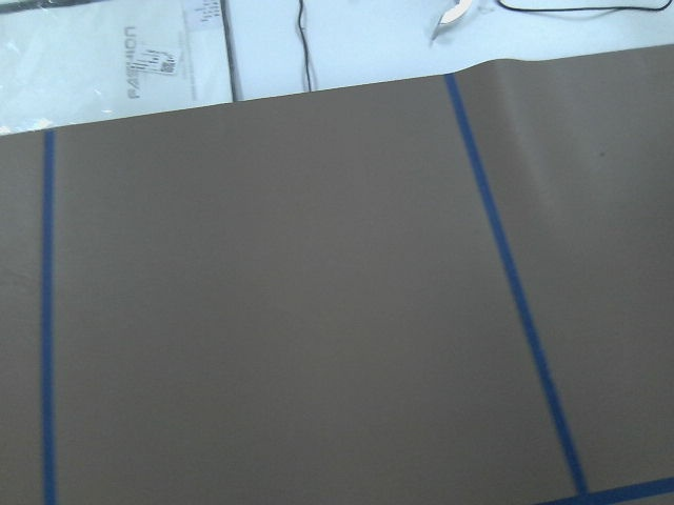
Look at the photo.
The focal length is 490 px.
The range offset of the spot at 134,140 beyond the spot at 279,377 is 7.4 cm.
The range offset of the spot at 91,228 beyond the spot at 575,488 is 7.7 cm.
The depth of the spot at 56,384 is 40.0 cm.
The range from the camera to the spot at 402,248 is 43.4 cm.
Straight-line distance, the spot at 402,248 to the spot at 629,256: 19.8 cm.
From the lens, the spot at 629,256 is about 42.8 cm away.
